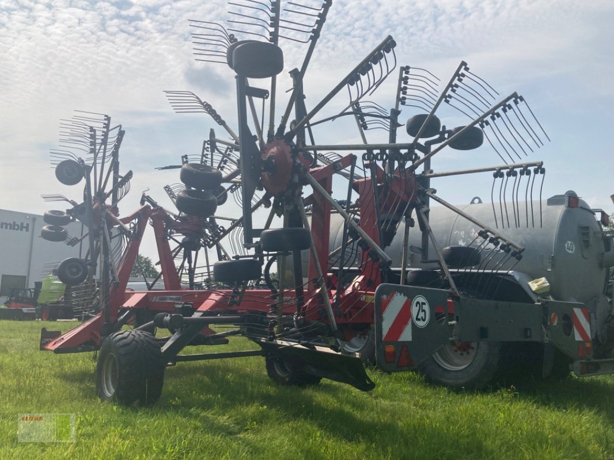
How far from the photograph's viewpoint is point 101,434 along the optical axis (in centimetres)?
386

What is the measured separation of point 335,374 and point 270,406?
0.91 metres

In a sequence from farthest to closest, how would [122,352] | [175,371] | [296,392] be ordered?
[175,371] > [296,392] > [122,352]

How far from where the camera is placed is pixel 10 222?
112 ft

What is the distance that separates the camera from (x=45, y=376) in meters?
6.71

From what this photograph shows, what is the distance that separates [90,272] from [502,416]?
5.98 meters

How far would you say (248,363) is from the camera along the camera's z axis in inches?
322

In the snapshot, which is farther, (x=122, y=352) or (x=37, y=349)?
(x=37, y=349)

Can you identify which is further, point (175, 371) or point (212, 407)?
point (175, 371)

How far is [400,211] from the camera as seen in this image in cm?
600

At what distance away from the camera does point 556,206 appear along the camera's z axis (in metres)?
6.80

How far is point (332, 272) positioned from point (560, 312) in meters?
2.47

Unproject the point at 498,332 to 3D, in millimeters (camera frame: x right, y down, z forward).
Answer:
(1560, 833, 4543)

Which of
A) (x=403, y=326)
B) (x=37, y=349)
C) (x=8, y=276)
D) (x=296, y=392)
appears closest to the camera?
(x=403, y=326)

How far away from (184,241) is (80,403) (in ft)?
10.9

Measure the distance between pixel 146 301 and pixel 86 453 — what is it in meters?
3.82

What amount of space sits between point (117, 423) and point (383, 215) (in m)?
3.17

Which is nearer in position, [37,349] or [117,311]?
[117,311]

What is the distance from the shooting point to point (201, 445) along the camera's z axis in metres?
3.78

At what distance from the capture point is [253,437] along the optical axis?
4.26 meters

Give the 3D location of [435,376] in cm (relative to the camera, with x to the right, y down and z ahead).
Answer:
(151, 174, 659)

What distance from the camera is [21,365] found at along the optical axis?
296 inches

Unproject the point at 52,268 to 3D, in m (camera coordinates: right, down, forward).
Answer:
(-4.39, 0.66, 9.62)
